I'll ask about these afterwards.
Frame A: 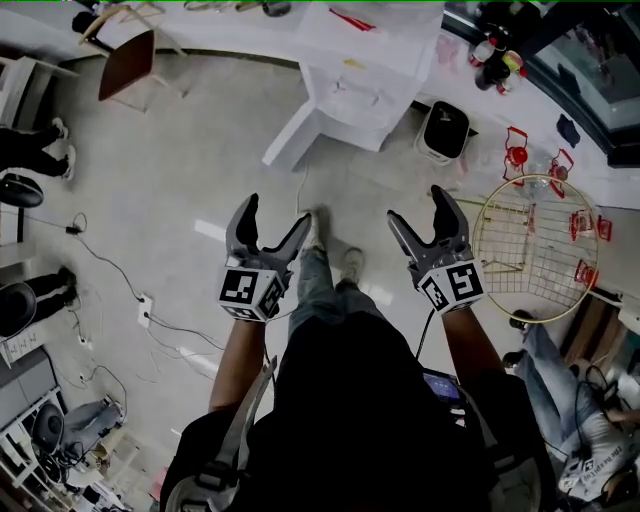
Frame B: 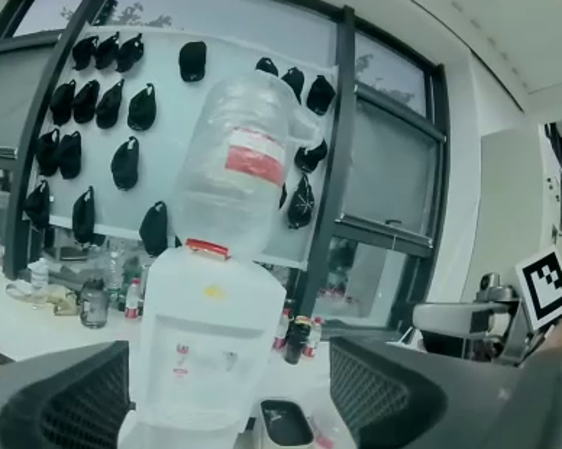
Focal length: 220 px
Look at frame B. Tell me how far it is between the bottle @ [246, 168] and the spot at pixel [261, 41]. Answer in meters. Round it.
1.15 metres.
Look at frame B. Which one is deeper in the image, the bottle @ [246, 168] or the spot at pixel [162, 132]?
The spot at pixel [162, 132].
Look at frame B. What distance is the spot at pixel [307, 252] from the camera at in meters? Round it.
1.17 metres.
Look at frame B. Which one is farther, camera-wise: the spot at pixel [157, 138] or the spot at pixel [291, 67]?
The spot at pixel [291, 67].
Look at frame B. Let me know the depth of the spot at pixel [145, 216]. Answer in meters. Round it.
0.89 metres.
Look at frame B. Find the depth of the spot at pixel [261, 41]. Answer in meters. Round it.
1.09 metres.
